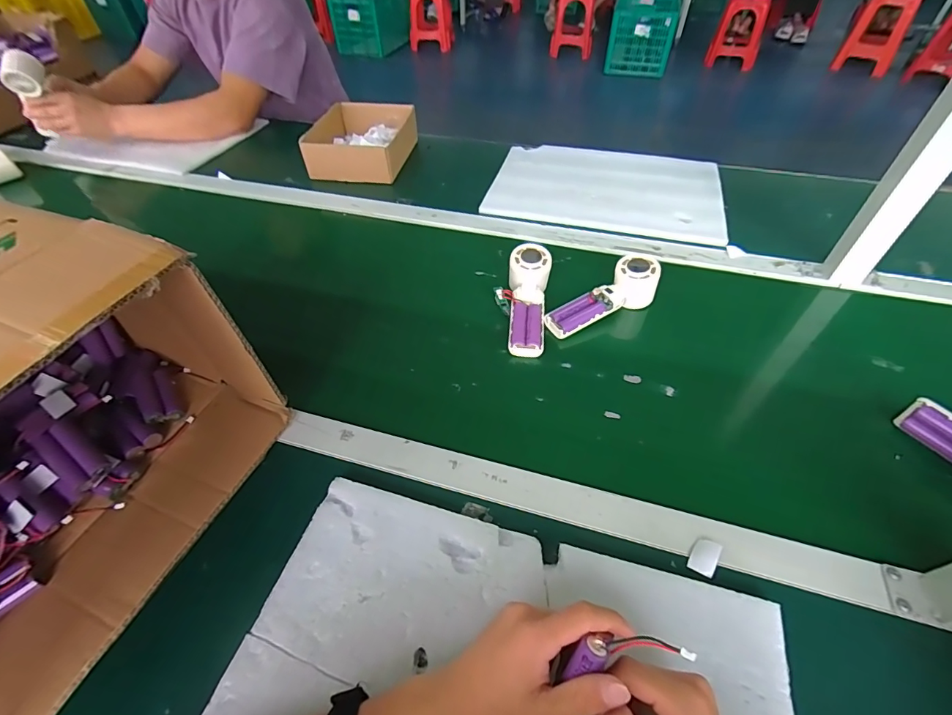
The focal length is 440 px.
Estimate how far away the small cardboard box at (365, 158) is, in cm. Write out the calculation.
Edge pixels: (298, 141), (417, 141)
Physical size ≈ 24.3 cm
Apparent size = 417 − 298 = 119 px
Distance = focal length × physical size / apparent size = 440 × 24.3 / 119 = 89.8 cm
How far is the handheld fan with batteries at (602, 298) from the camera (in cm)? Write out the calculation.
Edge pixels: (558, 339), (659, 263)
Physical size ≈ 16.8 cm
Apparent size = √((659 − 558)² + (339 − 263)²) = 126 px
Distance = focal length × physical size / apparent size = 440 × 16.8 / 126 = 58.7 cm
